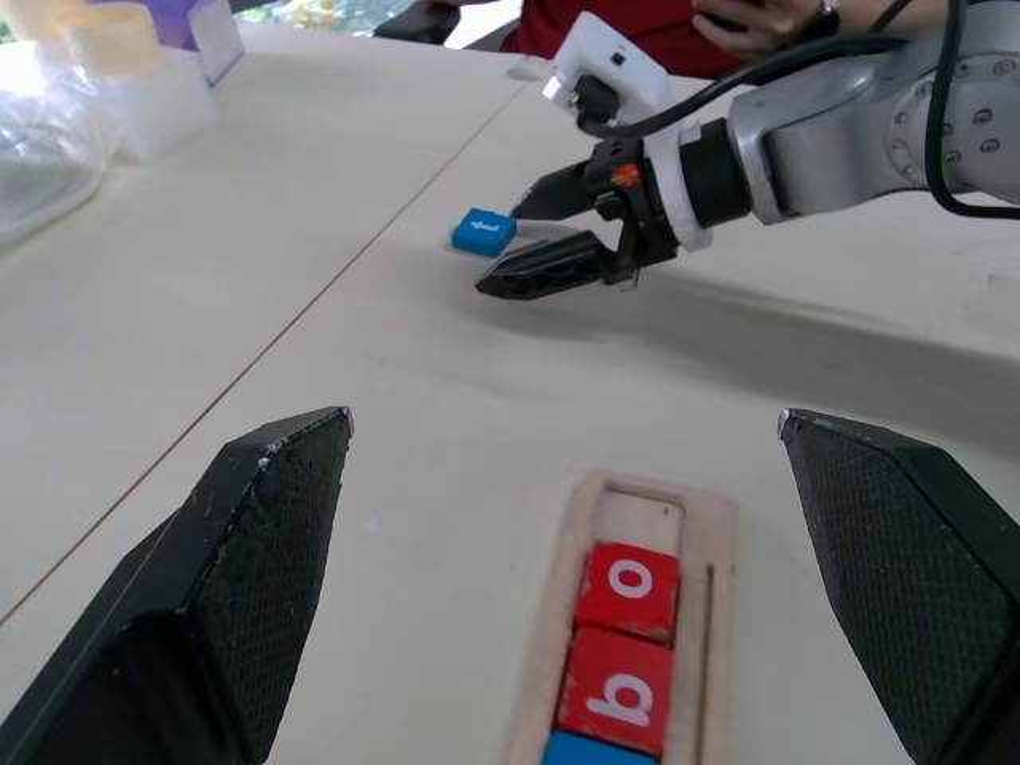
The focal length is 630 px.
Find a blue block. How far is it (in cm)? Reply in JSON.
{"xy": [483, 231], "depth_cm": 36.6}
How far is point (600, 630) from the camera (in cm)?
20.5
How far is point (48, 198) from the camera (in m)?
0.395
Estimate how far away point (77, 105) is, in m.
0.419
